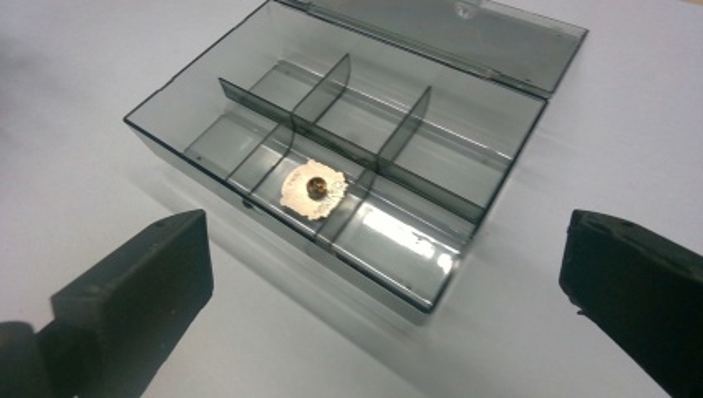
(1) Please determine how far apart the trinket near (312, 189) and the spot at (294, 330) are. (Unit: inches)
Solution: 2.9 inches
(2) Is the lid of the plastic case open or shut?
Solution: The lid is open, folded back behind the case.
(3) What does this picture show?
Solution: A see-through grey plastic case with compartments sits on a white surface between two dark gripper fingers, with a small round metal piece in one of its front sections.
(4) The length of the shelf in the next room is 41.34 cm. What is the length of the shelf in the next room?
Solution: 41.34 cm
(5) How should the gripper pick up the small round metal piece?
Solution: Come down from above and pinch it gently by its edges, keeping the fingers clear of the compartment walls.
